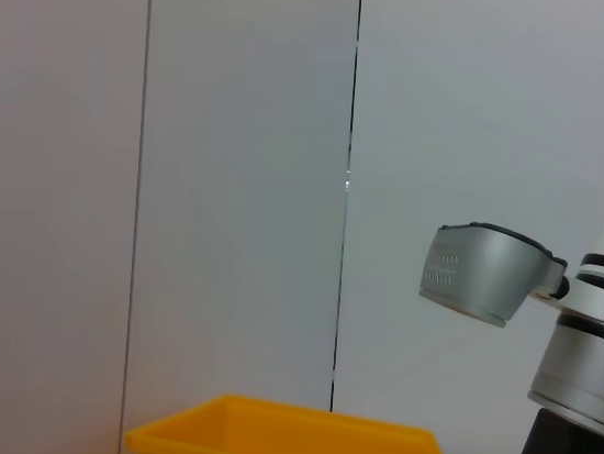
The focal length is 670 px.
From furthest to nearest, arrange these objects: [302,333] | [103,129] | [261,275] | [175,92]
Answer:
[302,333], [261,275], [175,92], [103,129]

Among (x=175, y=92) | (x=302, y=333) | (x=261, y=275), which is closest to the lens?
(x=175, y=92)

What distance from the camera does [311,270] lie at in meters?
0.797

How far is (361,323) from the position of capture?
0.865 meters

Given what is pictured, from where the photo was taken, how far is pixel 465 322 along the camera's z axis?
82.1 cm

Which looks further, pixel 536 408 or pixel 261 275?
pixel 536 408

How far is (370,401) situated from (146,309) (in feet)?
1.376

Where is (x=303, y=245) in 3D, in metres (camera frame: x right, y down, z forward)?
(0.002, 0.022, 0.775)

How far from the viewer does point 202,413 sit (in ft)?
1.781

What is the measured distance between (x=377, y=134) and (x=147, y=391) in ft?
1.527

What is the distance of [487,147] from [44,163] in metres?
0.549

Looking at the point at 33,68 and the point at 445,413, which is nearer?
the point at 33,68

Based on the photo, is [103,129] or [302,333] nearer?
[103,129]

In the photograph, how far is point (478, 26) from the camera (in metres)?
0.826

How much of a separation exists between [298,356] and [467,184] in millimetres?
295

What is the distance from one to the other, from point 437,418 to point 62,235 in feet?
1.811

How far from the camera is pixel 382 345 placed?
854 mm

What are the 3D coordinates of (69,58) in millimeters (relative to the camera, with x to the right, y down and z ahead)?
(-153, -111, 449)

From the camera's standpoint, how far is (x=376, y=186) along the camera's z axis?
0.862 m

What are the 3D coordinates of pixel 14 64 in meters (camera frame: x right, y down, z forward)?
(-0.173, -0.098, 0.412)

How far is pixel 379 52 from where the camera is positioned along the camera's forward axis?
2.837ft

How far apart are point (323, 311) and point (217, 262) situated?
253mm

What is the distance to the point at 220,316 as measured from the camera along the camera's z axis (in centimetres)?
62.7
